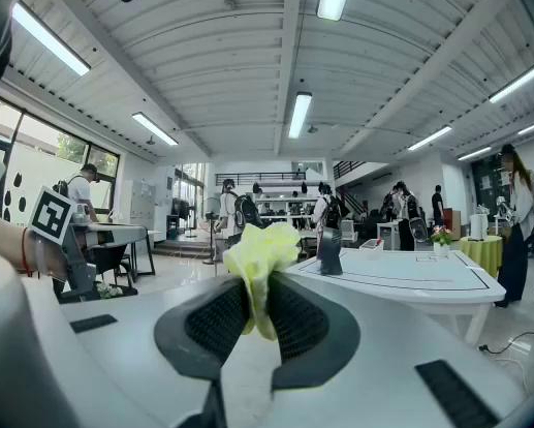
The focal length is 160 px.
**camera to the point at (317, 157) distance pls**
13.3 feet.

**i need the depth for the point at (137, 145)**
10.3 feet.

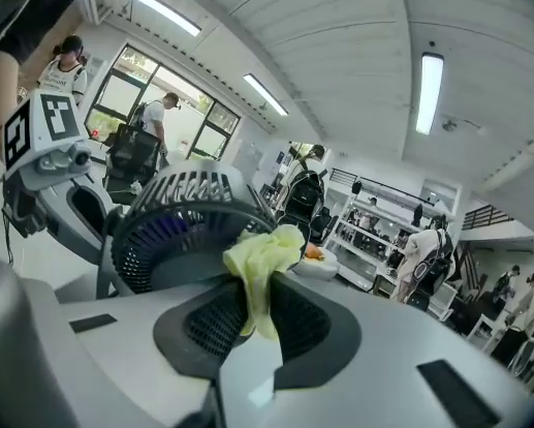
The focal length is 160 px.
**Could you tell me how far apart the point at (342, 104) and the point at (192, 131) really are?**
11.5 feet.

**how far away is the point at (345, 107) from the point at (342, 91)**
1.3 feet.

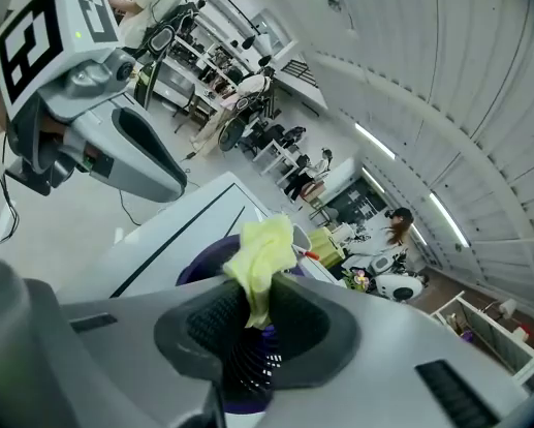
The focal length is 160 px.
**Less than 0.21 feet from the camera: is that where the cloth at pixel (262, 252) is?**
No.

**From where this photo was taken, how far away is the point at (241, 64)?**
6.8 feet.

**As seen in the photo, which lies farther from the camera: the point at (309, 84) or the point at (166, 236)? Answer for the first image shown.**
The point at (166, 236).

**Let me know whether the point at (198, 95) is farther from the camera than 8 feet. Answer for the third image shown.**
No.

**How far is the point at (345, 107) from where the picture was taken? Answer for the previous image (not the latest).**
7.3 feet.

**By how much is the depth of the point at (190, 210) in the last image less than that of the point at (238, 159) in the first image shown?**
12.5 feet.

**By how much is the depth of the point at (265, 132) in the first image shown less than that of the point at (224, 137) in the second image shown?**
2.9 feet.

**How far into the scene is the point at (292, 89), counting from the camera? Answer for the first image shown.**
6.2 feet.

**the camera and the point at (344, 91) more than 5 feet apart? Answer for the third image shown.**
Yes.

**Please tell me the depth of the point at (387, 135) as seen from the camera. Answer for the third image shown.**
8.9 feet.

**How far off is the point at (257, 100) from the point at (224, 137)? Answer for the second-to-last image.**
4.8 feet.

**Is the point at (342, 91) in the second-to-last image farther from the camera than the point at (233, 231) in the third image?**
Yes.

